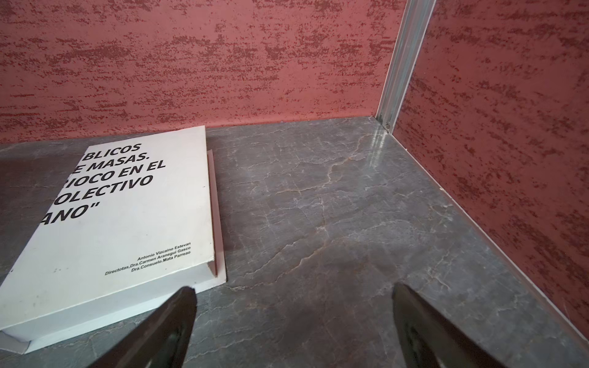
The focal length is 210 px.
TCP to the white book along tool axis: 73 mm.
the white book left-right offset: Left: 148 mm.
